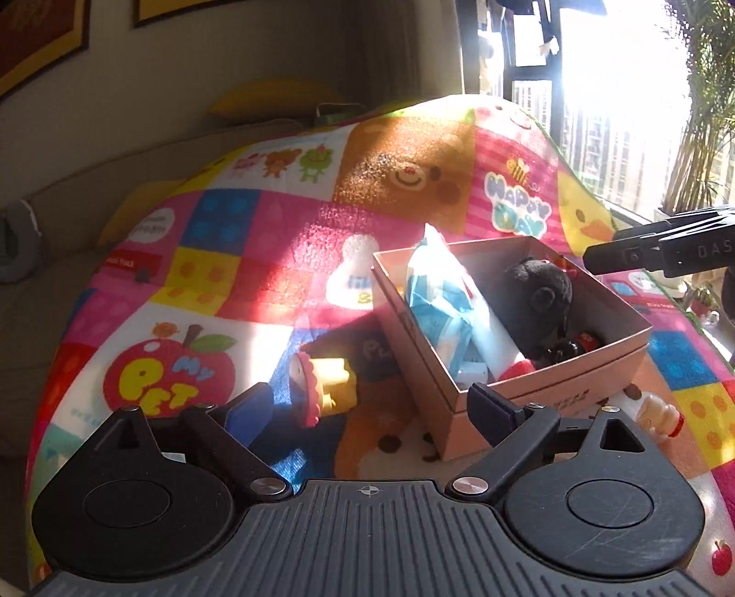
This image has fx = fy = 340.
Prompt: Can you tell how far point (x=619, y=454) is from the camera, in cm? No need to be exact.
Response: 6cm.

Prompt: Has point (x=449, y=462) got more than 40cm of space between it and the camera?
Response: No.

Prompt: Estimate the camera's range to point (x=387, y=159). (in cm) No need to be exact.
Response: 46cm.

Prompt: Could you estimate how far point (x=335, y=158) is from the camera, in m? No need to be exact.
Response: 0.45m.

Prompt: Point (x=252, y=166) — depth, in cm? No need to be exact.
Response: 46cm.

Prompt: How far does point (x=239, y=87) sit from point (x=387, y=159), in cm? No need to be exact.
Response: 73cm.

